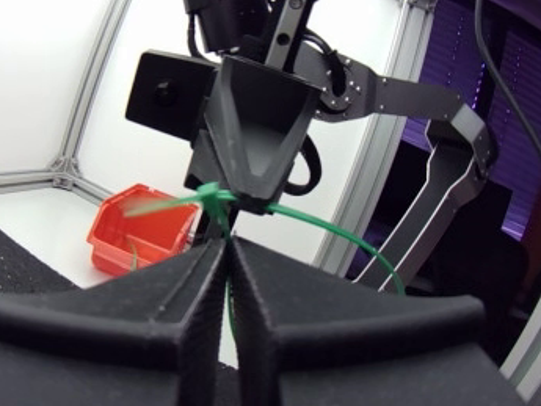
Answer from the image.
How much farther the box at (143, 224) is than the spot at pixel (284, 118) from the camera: 0.572 meters.
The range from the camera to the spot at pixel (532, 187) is 2.124 meters.
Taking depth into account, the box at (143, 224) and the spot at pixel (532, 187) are 2.627 meters apart.
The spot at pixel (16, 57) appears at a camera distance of 0.559 meters.
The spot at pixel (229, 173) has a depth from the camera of 0.111 meters.
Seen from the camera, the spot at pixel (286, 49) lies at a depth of 0.161 meters.
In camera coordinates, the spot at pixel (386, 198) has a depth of 1.815 meters.
